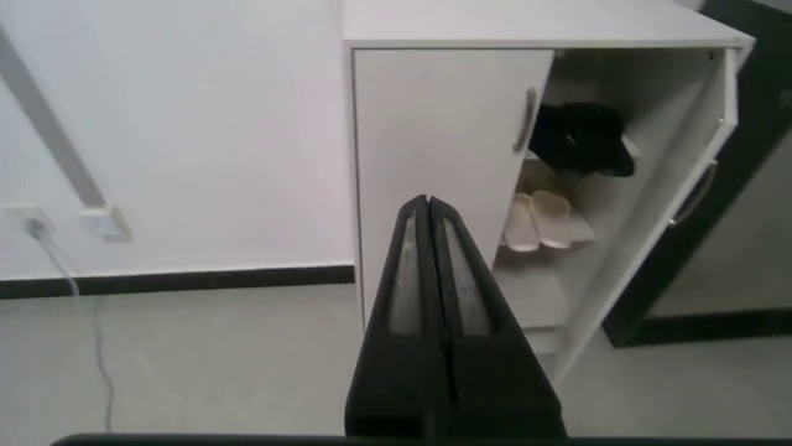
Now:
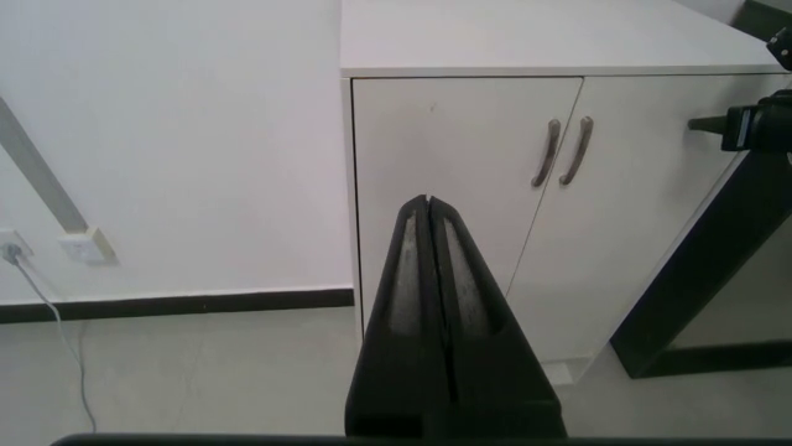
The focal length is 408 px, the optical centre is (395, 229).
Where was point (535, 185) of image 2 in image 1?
[515, 149]
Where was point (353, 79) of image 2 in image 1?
[354, 50]
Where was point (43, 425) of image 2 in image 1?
[65, 389]
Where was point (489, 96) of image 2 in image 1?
[473, 66]
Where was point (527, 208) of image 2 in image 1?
[511, 173]
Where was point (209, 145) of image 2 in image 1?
[221, 124]
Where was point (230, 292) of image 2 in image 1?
[238, 269]
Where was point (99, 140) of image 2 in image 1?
[120, 119]
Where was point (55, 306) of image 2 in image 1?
[74, 281]
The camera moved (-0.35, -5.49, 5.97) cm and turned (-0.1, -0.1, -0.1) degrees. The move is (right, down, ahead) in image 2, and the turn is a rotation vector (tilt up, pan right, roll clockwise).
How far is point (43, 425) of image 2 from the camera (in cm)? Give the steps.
Same point in image 1: (65, 389)
Lens distortion: small
With the camera's turn undone = (65, 389) rotated by (0.1, 0.1, 0.1) degrees = (66, 387)
Shift in y = 387 - 425 = -38 px
Pixels from centre = 387 - 229 = 158 px
Depth = (focal length · move down - pixels from centre · move ahead) / shift = (408 · (-5.49) - 158 · 5.97) / (-38) = (-2239.92 - 943.26) / (-38) = -3183.18 / (-38) = 83.8 cm
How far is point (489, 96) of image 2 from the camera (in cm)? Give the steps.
Same point in image 1: (473, 66)
Lens distortion: small
With the camera's turn undone = (473, 66) rotated by (0.1, 0.1, 0.1) degrees = (474, 65)
Shift in y = 65 - 96 = -31 px
Pixels from centre = 65 - 229 = -164 px
Depth = (focal length · move down - pixels from centre · move ahead) / shift = (408 · (-5.49) - (-164) · 5.97) / (-31) = (-2239.92 - (-979.08)) / (-31) = -1260.84 / (-31) = 40.7 cm
